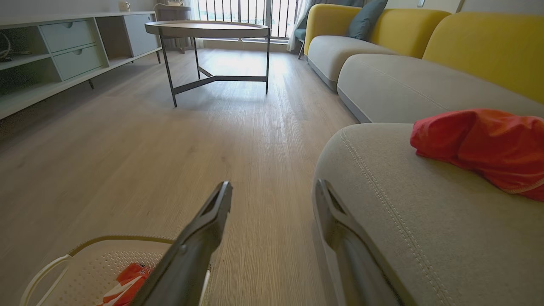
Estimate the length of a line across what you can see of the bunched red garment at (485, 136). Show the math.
True span ≈ 9.3 cm
Edge pixels: (476, 172), (492, 109)
Span in the image = √((492 - 476)² + (172 - 109)²) = 65 px
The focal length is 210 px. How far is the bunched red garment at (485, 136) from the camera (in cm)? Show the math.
Distance = focal length × true span / span in the image = 210 × 9.3 / 65 = 30.0 cm
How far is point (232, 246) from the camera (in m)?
0.60
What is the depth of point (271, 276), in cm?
53.7
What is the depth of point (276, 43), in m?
3.47
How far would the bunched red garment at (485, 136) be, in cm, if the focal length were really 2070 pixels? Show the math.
Distance = focal length × true span / span in the image = 2070 × 9.3 / 65 = 296.2 cm
